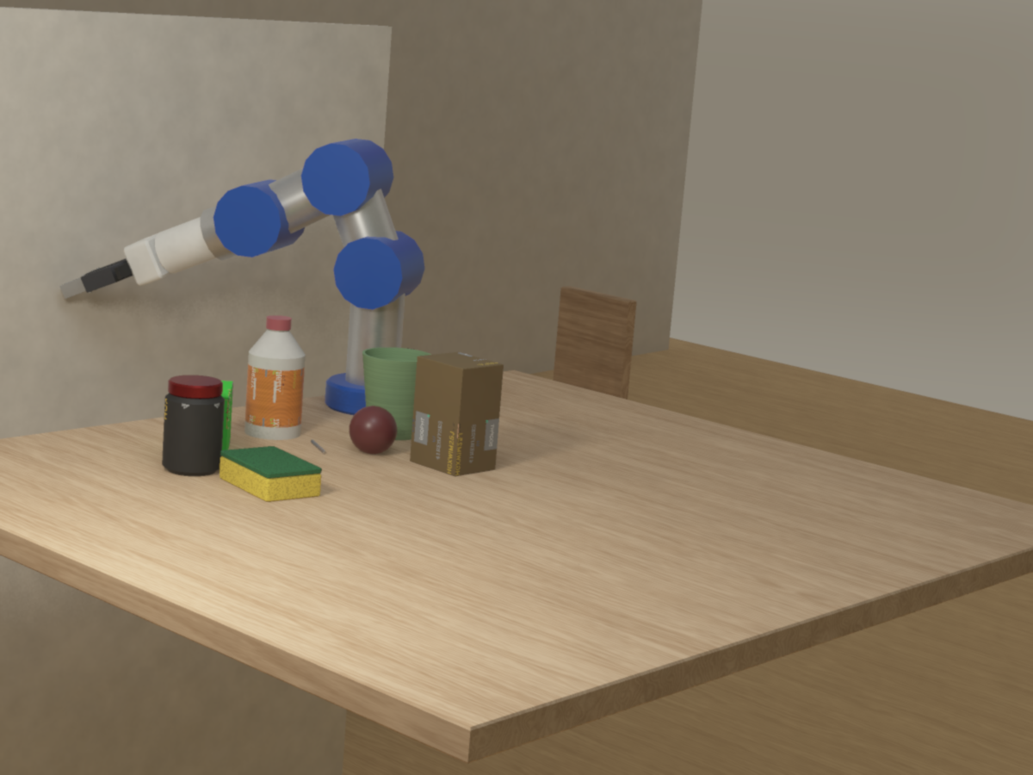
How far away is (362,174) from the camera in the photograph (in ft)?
8.116

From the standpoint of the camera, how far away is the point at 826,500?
2.294m

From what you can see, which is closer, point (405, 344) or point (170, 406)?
point (170, 406)

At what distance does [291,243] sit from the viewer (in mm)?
2587

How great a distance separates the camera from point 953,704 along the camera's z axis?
12.807 ft

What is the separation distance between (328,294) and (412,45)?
310.3cm

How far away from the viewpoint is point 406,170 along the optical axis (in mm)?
6089

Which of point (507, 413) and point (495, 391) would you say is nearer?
point (495, 391)

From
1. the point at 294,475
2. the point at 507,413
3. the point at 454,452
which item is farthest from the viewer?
the point at 507,413

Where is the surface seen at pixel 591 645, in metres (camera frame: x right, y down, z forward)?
(0.066, 0.224, 1.729)

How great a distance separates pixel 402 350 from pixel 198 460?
38.2 cm

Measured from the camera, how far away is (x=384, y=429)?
2310 millimetres

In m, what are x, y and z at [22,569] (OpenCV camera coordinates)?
(-0.674, 0.249, 2.713)

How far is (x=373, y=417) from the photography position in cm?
231.0

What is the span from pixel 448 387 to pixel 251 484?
0.885 ft

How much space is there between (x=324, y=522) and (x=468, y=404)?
0.286 metres

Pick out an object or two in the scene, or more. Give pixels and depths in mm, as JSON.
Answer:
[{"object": "jar", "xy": [193, 425], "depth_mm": 2155}, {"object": "sponge", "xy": [270, 474], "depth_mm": 2089}]

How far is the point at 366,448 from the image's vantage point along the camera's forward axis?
231.6cm
